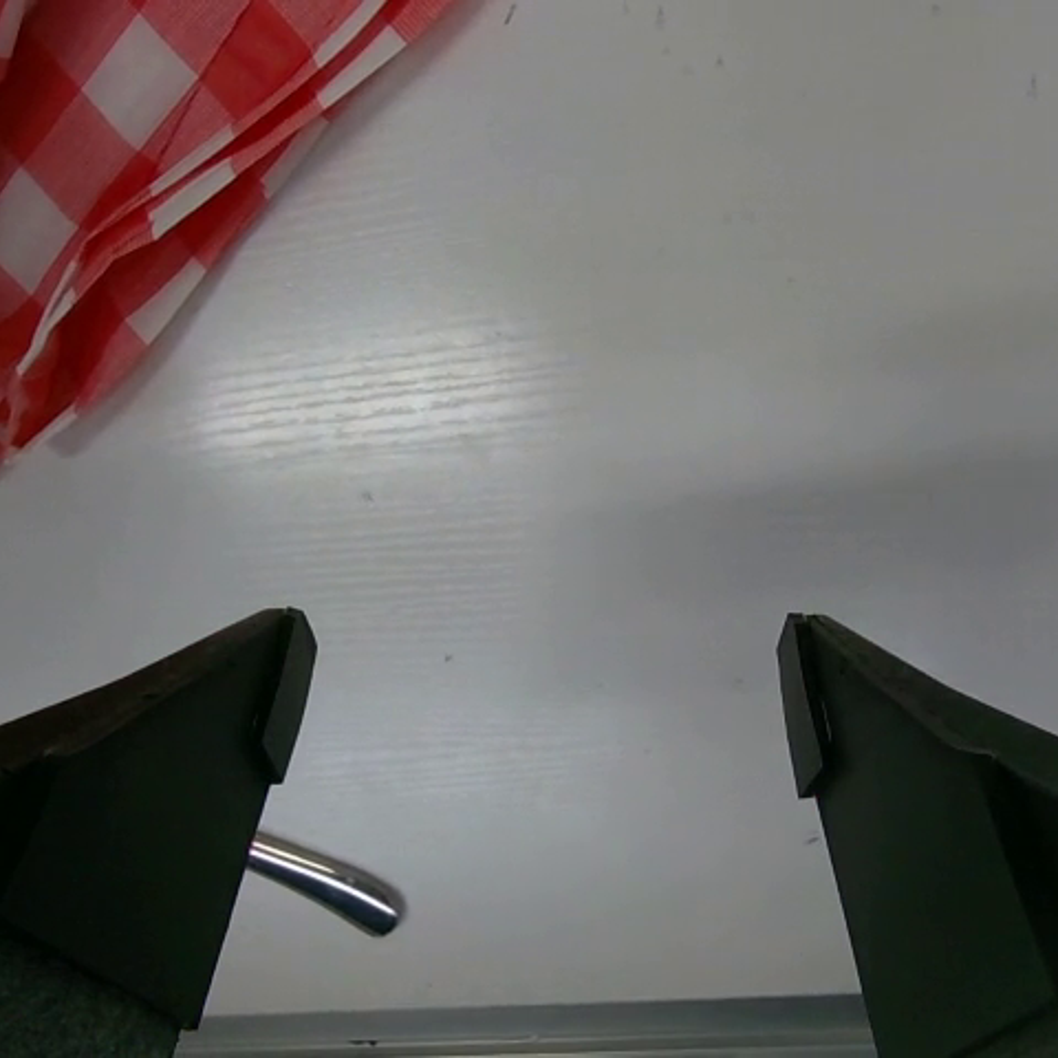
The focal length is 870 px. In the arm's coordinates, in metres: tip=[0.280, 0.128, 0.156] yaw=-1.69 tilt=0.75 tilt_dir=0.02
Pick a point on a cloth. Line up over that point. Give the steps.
Cloth: at (62, 159)
Going straight down, the gripper lands at: (616, 526)
Offset right in the picture ≈ -0.181 m
Offset up in the picture ≈ 0.120 m
Picture right, in the arm's axes = (cos(yaw), sin(yaw)) = (cos(-1.69), sin(-1.69)) = (-0.119, -0.993)
Picture up, in the arm's axes = (-sin(yaw), cos(yaw)) = (0.993, -0.119)
Move = offset right * picture right + offset up * picture up = -0.181 * (-0.119, -0.993) + 0.120 * (0.993, -0.119) = (0.141, 0.165) m
Goal = tip + move = (0.280, 0.128) + (0.141, 0.165) = (0.421, 0.293) m
Length of the move = sqrt(0.141^2 + 0.165^2) = 0.217 m
Lined up already (within 0.02 m)? 0.217 >= 0.02, so no
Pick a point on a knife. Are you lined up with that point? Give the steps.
Knife: at (347, 891)
Going straight down, the gripper lands at: (616, 526)
Offset right in the picture ≈ -0.099 m
Offset up in the picture ≈ -0.137 m
Picture right, in the arm's axes = (cos(yaw), sin(yaw)) = (cos(-1.69), sin(-1.69)) = (-0.119, -0.993)
Picture up, in the arm's axes = (-sin(yaw), cos(yaw)) = (0.993, -0.119)
Move = offset right * picture right + offset up * picture up = -0.099 * (-0.119, -0.993) + (-0.137) * (0.993, -0.119) = (-0.124, 0.115) m
Goal = tip + move = (0.280, 0.128) + (-0.124, 0.115) = (0.156, 0.243) m
Length of the move = sqrt((-0.124)^2 + 0.115^2) = 0.169 m
Lined up (within 0.02 m)? 0.169 >= 0.02, so no
